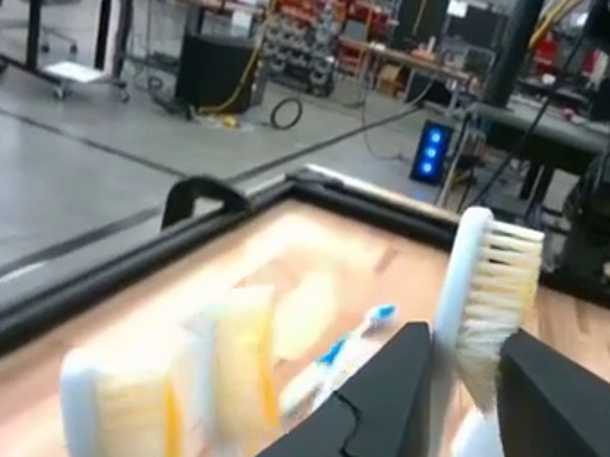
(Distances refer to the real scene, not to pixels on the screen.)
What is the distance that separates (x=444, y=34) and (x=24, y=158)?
3.413 m

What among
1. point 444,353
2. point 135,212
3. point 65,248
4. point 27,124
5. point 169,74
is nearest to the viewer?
point 444,353

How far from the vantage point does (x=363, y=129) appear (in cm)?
541.4

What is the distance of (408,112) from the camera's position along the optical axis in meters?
5.883

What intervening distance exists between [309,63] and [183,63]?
5.045 ft

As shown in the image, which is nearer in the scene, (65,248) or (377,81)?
(65,248)

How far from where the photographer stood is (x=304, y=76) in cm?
570.4

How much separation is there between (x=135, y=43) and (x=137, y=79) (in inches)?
18.89

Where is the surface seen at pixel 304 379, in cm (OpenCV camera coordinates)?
(0.1, 9.6, 37.2)

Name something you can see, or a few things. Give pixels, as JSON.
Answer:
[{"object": "yellow-white brush heads", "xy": [196, 386]}]

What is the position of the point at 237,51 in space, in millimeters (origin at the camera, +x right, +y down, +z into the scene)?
(-476, -1320, 4513)

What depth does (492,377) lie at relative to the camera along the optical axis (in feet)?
0.335

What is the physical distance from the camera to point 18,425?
30.5cm

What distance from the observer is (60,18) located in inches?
205.28

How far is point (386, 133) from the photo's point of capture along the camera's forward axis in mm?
5494

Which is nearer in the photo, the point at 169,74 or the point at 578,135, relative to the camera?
the point at 578,135

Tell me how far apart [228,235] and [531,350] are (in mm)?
499

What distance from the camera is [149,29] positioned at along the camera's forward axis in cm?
498.0
